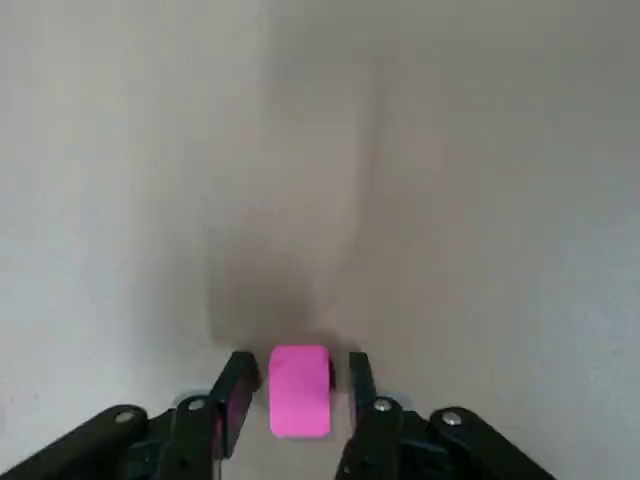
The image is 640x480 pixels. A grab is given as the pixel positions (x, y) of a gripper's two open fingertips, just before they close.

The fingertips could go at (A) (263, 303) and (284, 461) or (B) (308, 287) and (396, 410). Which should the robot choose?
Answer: A

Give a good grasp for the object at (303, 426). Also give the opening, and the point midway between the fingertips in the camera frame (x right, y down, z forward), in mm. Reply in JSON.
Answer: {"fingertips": [[244, 384], [358, 384]], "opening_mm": 46, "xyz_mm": [-8, 56, 156]}

